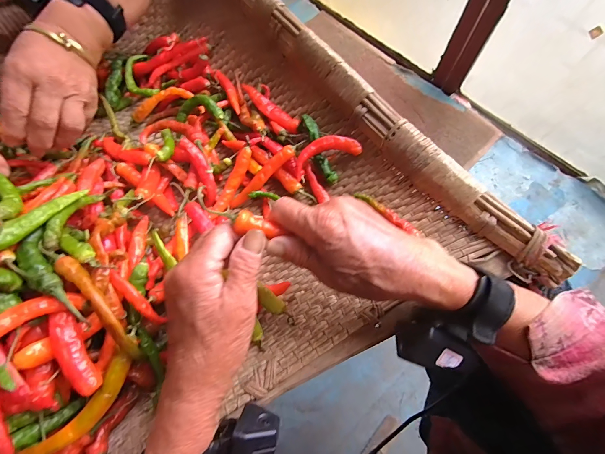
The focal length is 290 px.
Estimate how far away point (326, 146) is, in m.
0.321
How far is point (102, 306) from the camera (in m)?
0.213
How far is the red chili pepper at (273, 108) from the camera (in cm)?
37.0
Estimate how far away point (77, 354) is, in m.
0.207
